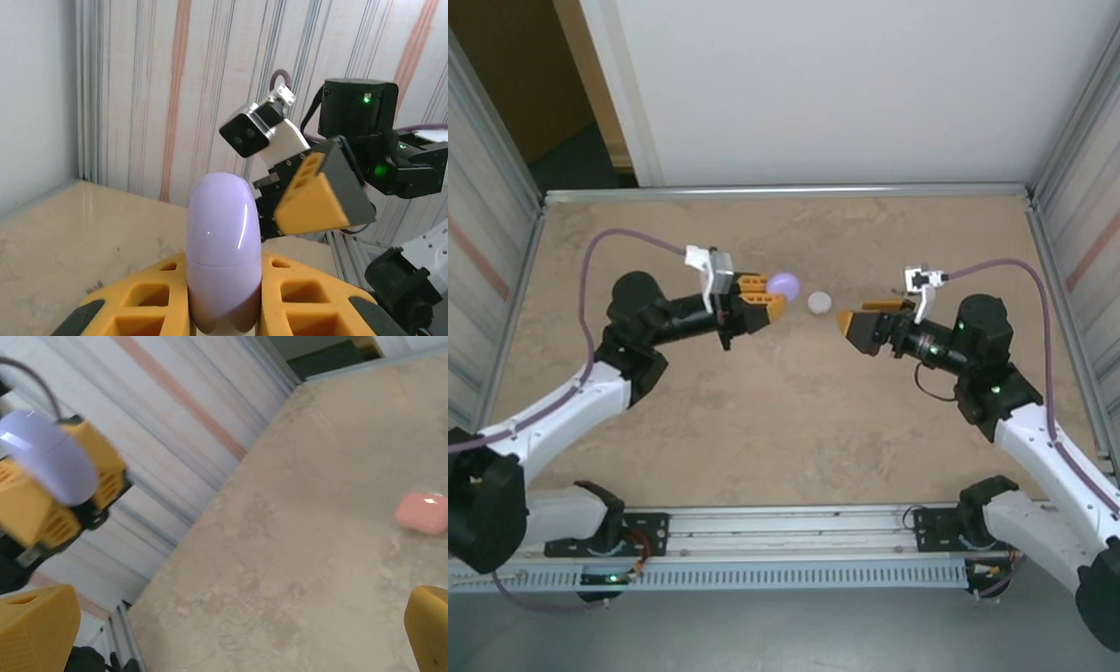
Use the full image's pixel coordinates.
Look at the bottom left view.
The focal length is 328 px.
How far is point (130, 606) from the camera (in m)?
0.780
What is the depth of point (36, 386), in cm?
66.6
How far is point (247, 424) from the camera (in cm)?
89.7
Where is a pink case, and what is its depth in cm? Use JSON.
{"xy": [426, 512], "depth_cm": 35.1}
